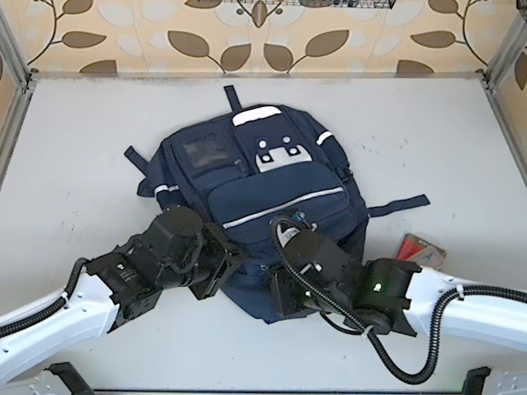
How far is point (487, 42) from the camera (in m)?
1.182
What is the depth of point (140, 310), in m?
0.614
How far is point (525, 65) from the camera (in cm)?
116.1
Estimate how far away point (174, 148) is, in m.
1.007
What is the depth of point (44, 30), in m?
1.172
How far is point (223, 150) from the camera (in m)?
1.023
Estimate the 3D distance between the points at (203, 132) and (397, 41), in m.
0.524
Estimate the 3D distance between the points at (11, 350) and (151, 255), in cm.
20.2
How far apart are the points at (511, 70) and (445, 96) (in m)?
0.184
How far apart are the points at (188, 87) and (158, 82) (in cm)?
7.9
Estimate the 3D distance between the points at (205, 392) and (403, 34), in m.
0.876
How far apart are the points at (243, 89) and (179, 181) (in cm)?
35.2
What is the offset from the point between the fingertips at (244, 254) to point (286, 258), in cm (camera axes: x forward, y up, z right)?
-20.7, 5.0, 4.5
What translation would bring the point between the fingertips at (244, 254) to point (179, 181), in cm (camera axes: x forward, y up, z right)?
14.9, 10.5, -12.1
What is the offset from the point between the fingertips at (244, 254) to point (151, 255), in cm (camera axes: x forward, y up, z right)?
-18.0, 4.6, -12.5
